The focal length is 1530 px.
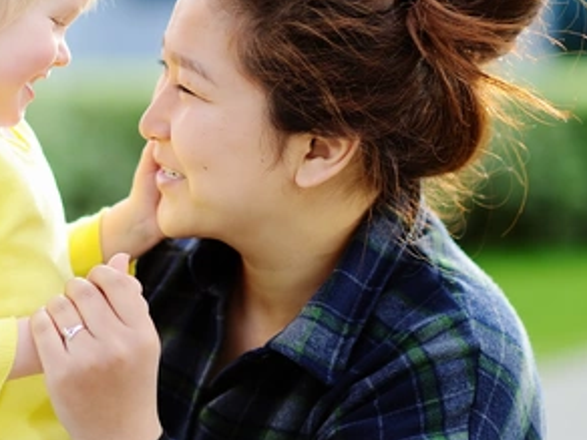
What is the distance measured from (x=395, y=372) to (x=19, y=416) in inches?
19.0

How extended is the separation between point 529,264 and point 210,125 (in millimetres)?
7840

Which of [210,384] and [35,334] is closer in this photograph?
[35,334]

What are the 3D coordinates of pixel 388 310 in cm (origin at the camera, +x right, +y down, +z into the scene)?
(13, 12, 206)

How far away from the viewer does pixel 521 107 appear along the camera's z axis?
2.37 meters

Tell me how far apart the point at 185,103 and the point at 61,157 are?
634 centimetres

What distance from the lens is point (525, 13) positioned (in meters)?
2.11

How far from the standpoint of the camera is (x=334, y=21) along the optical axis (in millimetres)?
2013

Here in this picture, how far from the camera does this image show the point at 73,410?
72.2 inches

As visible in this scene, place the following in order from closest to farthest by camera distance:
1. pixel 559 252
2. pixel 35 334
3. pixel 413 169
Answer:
1. pixel 35 334
2. pixel 413 169
3. pixel 559 252

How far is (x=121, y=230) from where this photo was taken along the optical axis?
2235 mm

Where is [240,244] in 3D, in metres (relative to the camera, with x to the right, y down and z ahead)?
(-0.07, 0.03, 2.14)

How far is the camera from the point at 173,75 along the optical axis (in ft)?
6.86

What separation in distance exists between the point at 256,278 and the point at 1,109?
1.64 ft

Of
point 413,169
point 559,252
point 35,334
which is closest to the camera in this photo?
point 35,334

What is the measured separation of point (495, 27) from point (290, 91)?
0.96ft

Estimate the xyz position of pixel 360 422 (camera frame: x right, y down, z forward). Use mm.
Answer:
(85, 258, 1964)

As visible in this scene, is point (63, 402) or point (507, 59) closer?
point (63, 402)

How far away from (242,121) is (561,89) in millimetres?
8964

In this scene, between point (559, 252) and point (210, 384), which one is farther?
point (559, 252)

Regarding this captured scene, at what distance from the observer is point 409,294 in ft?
6.77

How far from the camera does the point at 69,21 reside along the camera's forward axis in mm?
1982

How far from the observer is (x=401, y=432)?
194 centimetres
